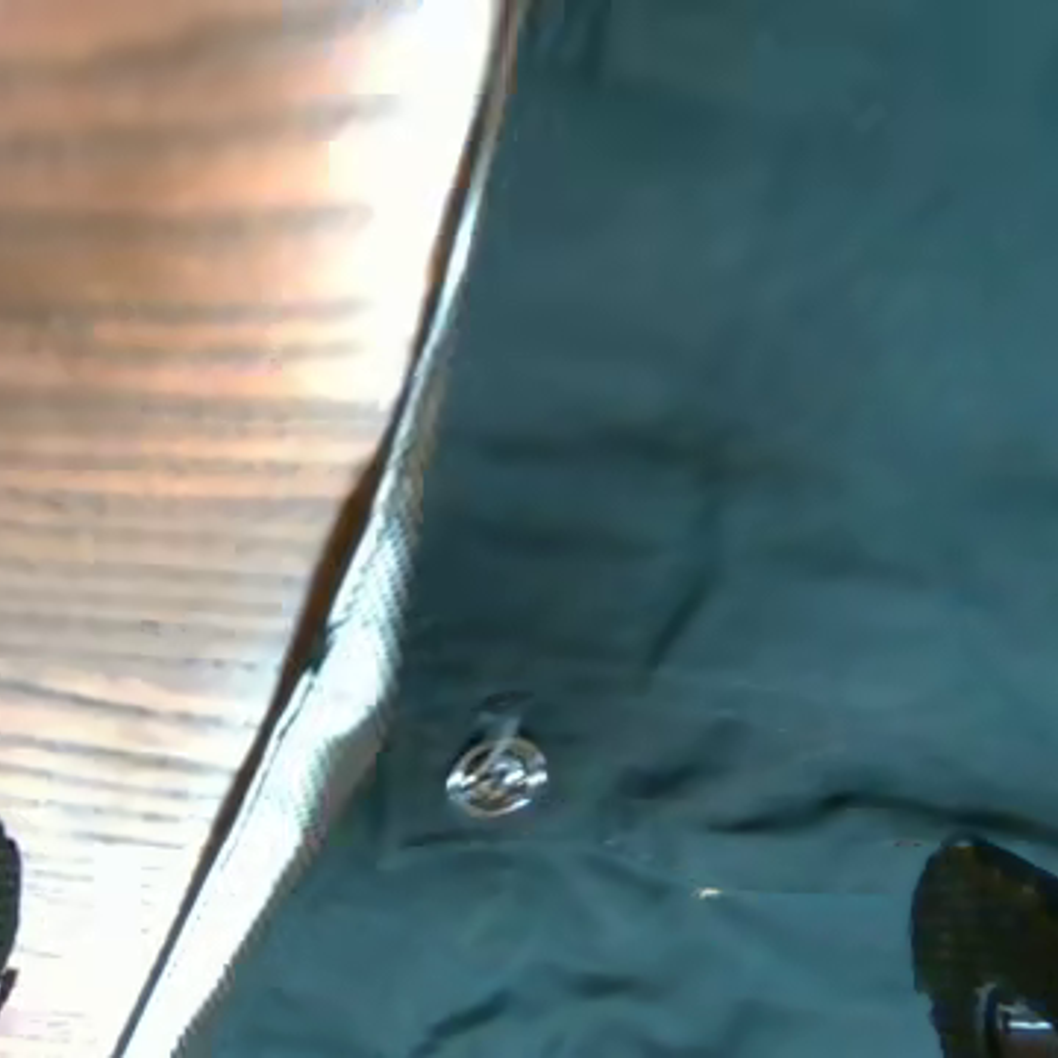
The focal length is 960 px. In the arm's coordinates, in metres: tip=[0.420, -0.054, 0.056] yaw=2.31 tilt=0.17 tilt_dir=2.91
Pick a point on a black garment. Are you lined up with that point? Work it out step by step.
Black garment: pixel (918, 545)
Going straight down, the gripper lands at: (409, 590)
Error right in the picture ≈ 0.090 m
Error up in the picture ≈ 0.004 m
Picture right, in the arm's axes = (cos(yaw), sin(yaw)) = (cos(2.31), sin(2.31)) = (-0.674, 0.739)
Picture up, in the arm's axes = (-sin(yaw), cos(yaw)) = (-0.739, -0.674)
Move = error right × picture right + error up × picture up = 0.090 × (-0.674, 0.739) + 0.004 × (-0.739, -0.674) = (-0.064, 0.064) m
New position = tip + move = (0.420, -0.054) + (-0.064, 0.064) = (0.356, 0.010) m
Distance to move = √((-0.064)² + 0.064²) = 0.091 m
Lined up (within 0.02 m)? 0.091 ≥ 0.02, so no
